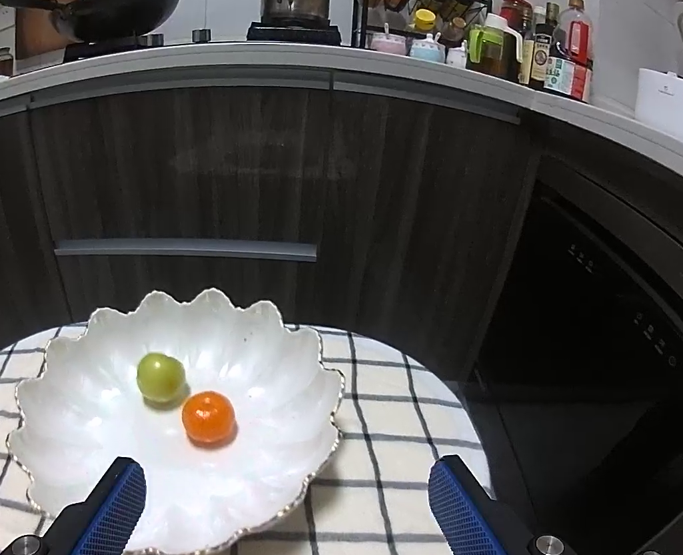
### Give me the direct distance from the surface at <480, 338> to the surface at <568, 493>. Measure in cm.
45.9 cm

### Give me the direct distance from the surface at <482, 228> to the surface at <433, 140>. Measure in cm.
21.1 cm

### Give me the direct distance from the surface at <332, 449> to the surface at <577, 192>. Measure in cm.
57.6 cm

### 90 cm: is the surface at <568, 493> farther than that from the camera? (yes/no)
No

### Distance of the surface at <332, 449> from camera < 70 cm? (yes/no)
Yes

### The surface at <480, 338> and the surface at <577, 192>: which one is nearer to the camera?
The surface at <577, 192>

